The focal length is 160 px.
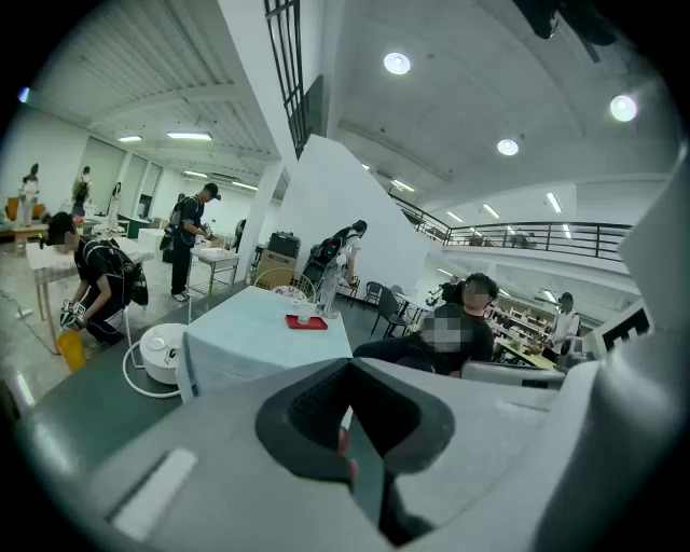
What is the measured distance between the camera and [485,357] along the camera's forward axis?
755 mm

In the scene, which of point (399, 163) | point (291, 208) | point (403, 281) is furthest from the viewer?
point (399, 163)

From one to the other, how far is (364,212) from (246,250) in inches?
102.90

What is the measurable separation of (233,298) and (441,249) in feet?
19.433

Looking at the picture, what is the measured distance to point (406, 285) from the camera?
4.053m

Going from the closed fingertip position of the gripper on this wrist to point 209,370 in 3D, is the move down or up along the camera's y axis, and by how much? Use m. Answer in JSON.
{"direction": "down", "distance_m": 0.242}

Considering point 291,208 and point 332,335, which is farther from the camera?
point 291,208

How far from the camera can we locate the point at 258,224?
252.7cm

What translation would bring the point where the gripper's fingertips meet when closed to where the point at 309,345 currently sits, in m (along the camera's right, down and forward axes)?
(-0.152, 0.210, 0.490)

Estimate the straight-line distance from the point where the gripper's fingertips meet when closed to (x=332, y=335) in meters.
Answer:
0.672

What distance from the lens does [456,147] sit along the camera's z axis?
11.475 feet

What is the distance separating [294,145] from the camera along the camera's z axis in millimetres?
2953

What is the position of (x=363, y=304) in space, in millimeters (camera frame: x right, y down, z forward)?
(416, 651, 3938)

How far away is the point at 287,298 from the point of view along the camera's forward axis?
3.218ft

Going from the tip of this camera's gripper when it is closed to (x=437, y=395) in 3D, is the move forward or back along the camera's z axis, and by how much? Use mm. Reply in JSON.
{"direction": "back", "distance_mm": 57}

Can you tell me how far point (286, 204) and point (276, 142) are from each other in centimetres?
143.5

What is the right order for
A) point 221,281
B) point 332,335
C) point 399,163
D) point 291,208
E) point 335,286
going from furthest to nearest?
1. point 399,163
2. point 291,208
3. point 221,281
4. point 335,286
5. point 332,335

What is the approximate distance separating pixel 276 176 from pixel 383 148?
4.905 metres

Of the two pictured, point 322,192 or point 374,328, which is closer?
point 374,328

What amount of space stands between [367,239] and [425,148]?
13.196 feet

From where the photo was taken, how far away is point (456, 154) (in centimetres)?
380.2

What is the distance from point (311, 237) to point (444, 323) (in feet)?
10.127

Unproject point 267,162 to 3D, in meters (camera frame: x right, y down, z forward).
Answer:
(-1.415, -2.082, 2.392)

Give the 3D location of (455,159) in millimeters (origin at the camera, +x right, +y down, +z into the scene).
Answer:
(3527, -3879, 4008)

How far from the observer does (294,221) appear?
3.346 meters

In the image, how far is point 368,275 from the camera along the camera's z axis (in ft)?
12.557

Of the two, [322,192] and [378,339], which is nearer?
[378,339]
